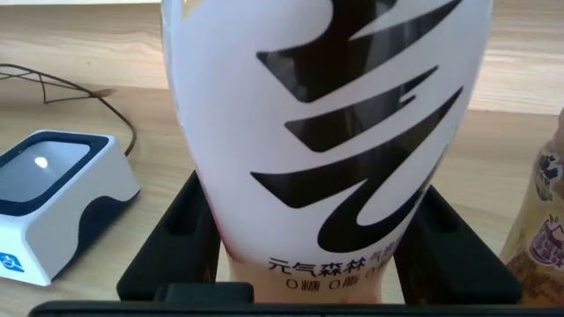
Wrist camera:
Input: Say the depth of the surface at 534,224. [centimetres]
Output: 11.1 centimetres
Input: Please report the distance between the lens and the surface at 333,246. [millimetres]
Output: 71 millimetres
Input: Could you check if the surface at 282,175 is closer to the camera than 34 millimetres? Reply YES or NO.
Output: NO
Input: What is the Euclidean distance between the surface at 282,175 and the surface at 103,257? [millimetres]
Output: 243 millimetres
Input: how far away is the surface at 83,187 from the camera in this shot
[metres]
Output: 0.227 metres
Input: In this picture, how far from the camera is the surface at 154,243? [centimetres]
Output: 7.9 centimetres
